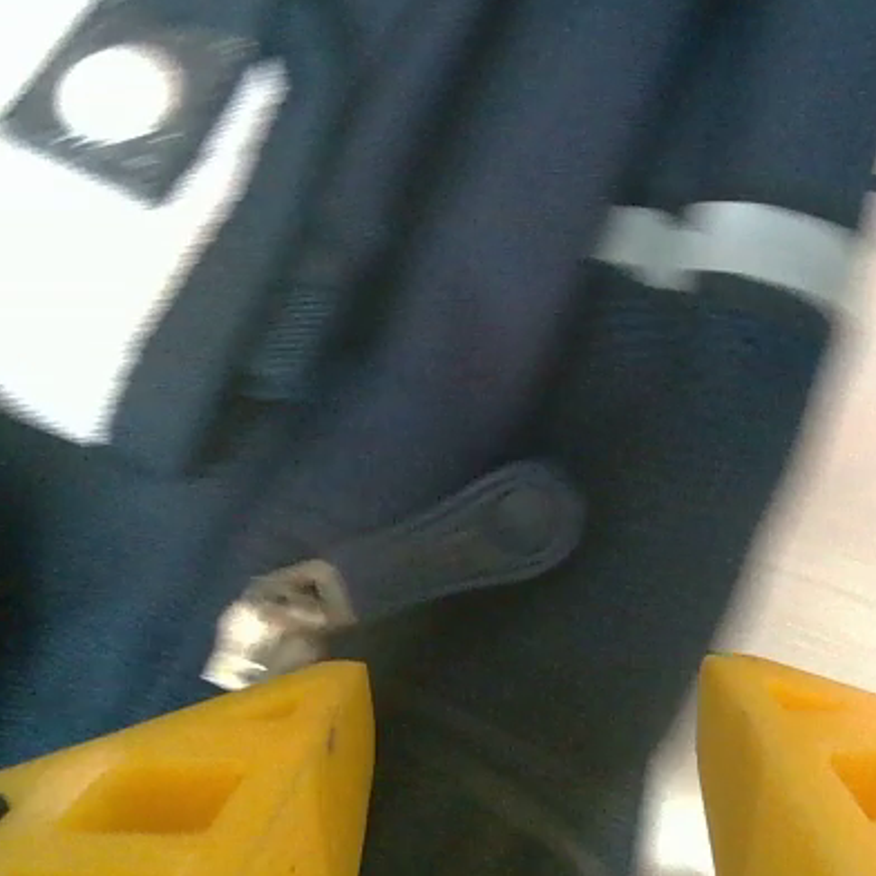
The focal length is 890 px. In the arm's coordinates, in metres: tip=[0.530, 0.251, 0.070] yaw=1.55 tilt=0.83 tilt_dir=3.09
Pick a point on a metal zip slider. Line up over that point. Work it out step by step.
Metal zip slider: pixel (510, 526)
Spot straight below the gripper: (533, 707)
Gap right in the picture: about -0.003 m
Gap up in the picture: about 0.021 m
Picture right, in the arm's axes = (cos(yaw), sin(yaw)) = (cos(1.55), sin(1.55)) = (0.021, 1.000)
Picture up, in the arm's axes = (-sin(yaw), cos(yaw)) = (-1.000, 0.021)
Move = gap right * picture right + gap up * picture up = -0.003 * (0.021, 1.000) + 0.021 * (-1.000, 0.021) = (-0.021, -0.003) m
New position = tip + move = (0.530, 0.251) + (-0.021, -0.003) = (0.509, 0.248) m
Length of the move = sqrt((-0.021)^2 + (-0.003)^2) = 0.021 m
Lined up to begin with (within 0.02 m)? 0.021 >= 0.02, so no
